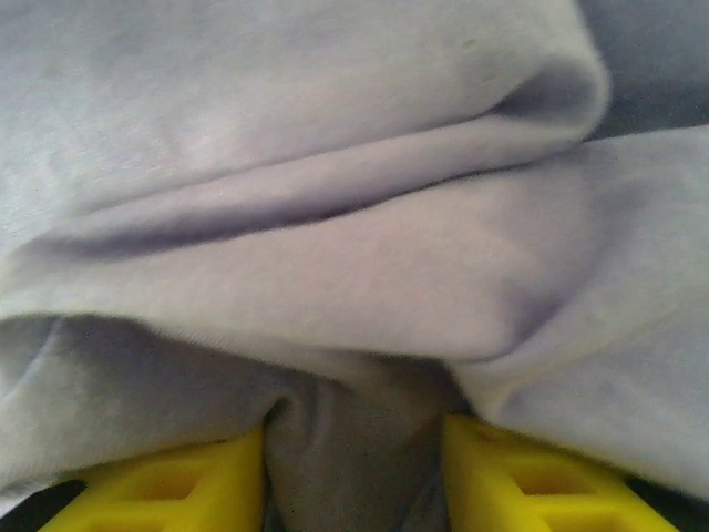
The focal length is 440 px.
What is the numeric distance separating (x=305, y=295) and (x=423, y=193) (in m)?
0.024

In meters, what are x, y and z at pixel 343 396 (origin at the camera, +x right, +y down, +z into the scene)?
(-0.002, 0.022, 0.076)

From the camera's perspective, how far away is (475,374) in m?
0.065

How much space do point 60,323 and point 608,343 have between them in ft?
0.268

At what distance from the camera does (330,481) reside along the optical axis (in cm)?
7.7

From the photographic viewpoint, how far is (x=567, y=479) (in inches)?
2.66

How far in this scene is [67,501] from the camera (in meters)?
0.059

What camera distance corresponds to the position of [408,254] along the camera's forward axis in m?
0.063

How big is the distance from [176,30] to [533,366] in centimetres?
8.3

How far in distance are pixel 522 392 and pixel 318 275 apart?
0.120ft

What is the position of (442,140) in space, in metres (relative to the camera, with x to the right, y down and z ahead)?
(0.014, -0.020, 0.068)

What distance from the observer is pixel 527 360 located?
64mm

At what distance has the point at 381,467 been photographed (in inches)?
3.19

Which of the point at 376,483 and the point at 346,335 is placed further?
the point at 376,483

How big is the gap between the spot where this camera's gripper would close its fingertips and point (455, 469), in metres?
0.023

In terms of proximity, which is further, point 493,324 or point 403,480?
point 403,480

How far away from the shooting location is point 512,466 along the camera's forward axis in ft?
0.229

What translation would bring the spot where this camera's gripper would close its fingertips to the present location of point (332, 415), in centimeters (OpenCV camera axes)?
(-0.4, -1.0, -1.8)

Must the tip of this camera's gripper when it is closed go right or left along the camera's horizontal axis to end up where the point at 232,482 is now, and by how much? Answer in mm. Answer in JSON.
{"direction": "left", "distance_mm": 19}

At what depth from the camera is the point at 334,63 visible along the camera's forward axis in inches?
2.87

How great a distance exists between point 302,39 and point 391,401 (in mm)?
65

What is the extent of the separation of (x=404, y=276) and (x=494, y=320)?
0.049 feet

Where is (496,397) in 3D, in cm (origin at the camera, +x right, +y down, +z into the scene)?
(2.2, 2.0, 6.8)

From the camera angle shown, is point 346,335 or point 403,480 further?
point 403,480
